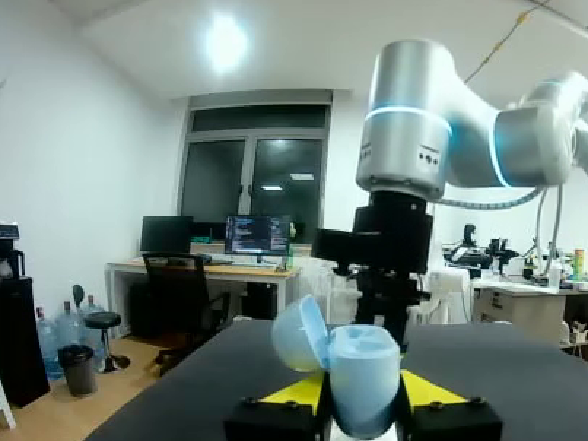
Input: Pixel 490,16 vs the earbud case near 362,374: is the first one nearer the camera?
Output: no
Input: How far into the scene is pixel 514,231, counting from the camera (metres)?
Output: 2.349 m
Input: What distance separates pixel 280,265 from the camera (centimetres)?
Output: 230.4 cm
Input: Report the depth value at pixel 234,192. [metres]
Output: 3.124 m
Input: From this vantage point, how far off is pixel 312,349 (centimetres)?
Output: 11.3 cm
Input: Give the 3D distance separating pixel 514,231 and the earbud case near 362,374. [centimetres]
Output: 302.4 cm
